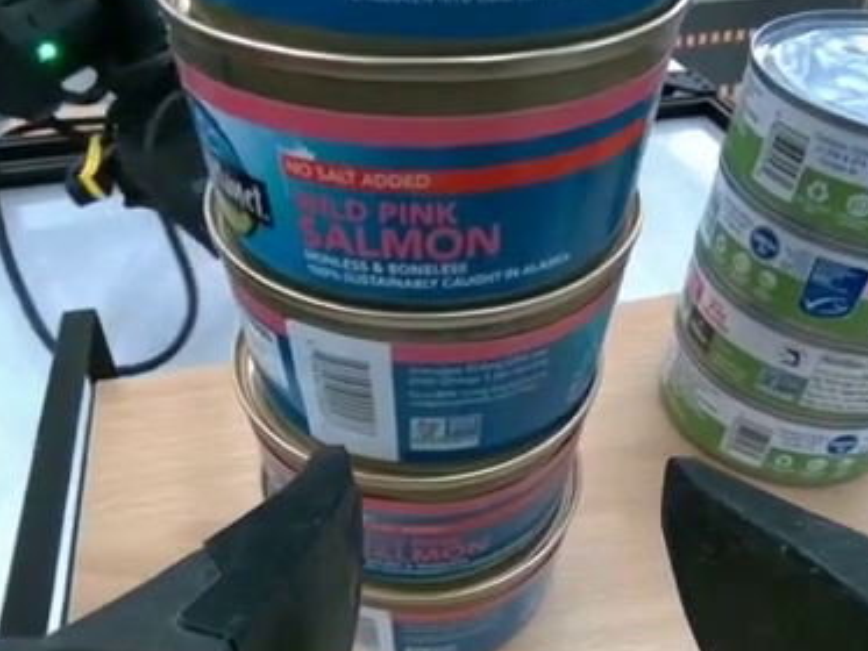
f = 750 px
the green-label tin at (864, 301) forward separation from the fingertips along the gripper's pointing direction: 94 mm
shift to point the gripper at the green-label tin at (864, 301): right by 99 mm, up by 0 mm
